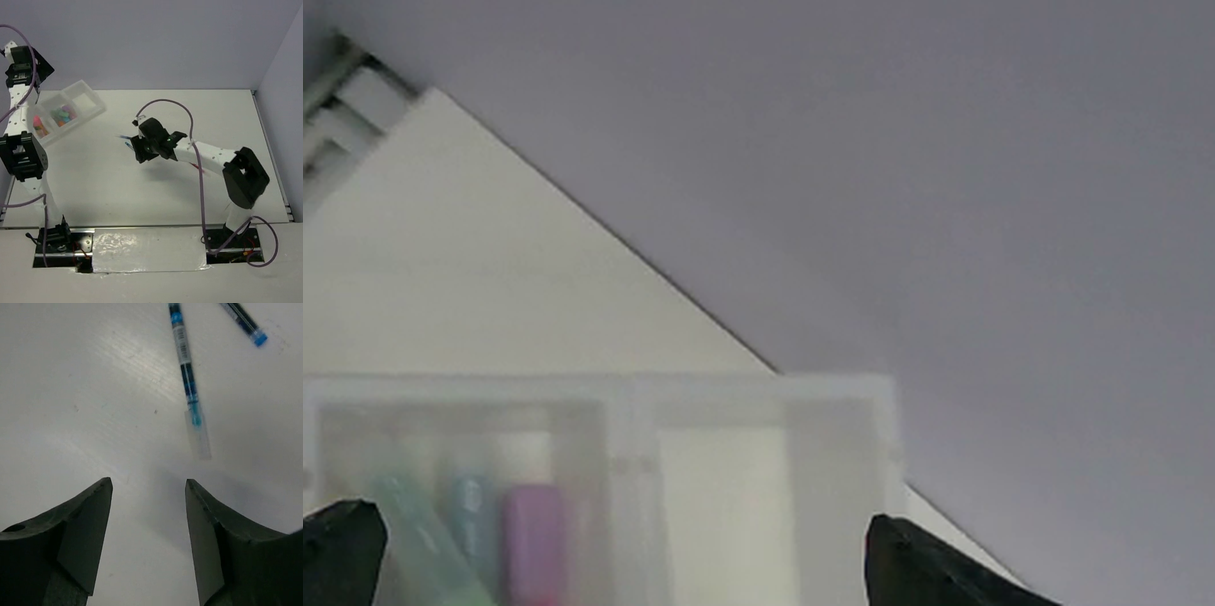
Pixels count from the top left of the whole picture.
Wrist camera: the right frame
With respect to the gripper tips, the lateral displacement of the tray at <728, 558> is 4 cm right.
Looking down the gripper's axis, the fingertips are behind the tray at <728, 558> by 14 cm.
